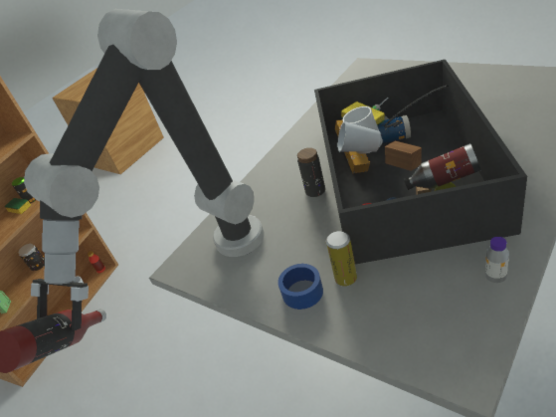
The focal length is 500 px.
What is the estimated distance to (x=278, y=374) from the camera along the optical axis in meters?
2.12

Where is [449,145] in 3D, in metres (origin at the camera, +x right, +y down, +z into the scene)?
(0.498, -0.182, 1.483)

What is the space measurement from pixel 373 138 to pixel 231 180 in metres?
0.40

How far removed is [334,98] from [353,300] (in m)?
0.71

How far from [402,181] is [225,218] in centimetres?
51.4

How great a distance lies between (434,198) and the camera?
1098 mm

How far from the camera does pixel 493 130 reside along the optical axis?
3.977ft

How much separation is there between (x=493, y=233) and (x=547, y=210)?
0.16 m

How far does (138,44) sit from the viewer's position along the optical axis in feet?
3.04

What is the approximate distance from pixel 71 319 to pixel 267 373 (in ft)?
4.15

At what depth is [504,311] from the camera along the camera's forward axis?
1032 millimetres

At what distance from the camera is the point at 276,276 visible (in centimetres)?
124.9

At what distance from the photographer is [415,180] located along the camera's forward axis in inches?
49.83

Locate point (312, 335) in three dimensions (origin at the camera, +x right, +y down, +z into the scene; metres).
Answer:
(0.076, 0.277, 1.090)

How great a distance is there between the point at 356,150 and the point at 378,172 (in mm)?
144

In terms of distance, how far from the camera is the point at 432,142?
151.2 cm

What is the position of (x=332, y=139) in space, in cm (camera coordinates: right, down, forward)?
(17.8, -22.2, 164.6)

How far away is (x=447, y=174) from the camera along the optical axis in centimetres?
122.5
